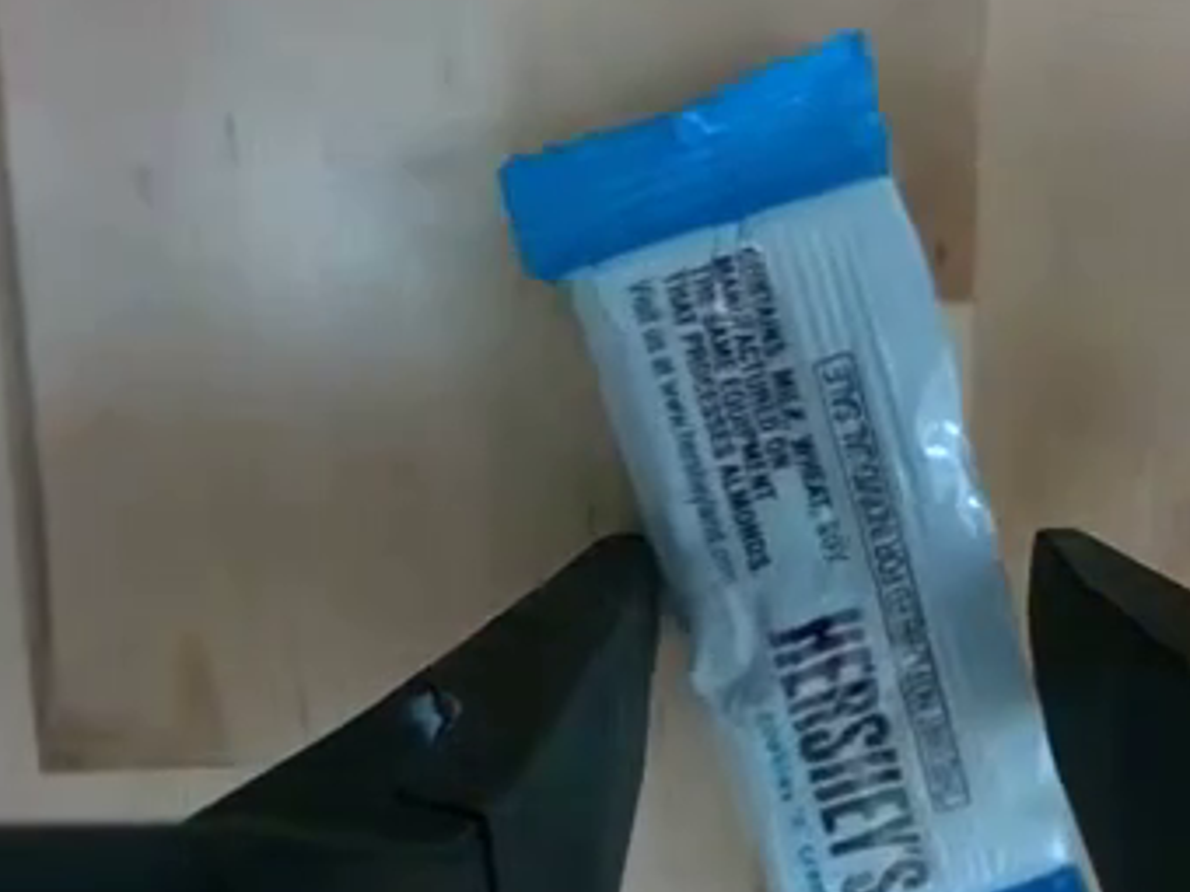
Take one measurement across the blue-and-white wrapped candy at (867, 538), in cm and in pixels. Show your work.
True size ≈ 2.9 cm
Edges: (677, 604), (985, 498)
Size in pixels = √((985 - 677)² + (604 - 498)²) = 326 px
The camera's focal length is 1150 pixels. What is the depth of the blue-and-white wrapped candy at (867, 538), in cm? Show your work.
Distance from the camera = focal length × true size / size in pixels = 1150 × 2.9 / 326 = 10.2 cm
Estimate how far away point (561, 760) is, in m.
0.071
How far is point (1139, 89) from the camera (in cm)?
11.0
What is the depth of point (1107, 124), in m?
0.110
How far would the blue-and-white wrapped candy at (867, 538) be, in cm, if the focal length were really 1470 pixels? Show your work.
Distance from the camera = focal length × true size / size in pixels = 1470 × 2.9 / 326 = 13.1 cm
